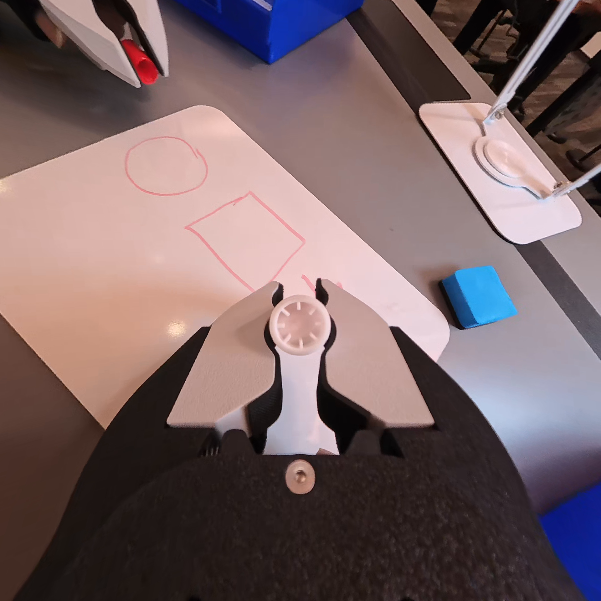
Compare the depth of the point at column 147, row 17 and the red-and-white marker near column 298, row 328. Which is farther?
The point at column 147, row 17 is farther.
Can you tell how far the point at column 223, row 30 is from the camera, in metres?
It's roughly 0.293 m from the lens.
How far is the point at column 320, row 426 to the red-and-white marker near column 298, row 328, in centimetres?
Around 12.0 cm.
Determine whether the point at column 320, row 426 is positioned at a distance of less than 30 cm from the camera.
Yes
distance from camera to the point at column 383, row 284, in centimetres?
22.4 cm from the camera.
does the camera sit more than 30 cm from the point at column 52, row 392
No
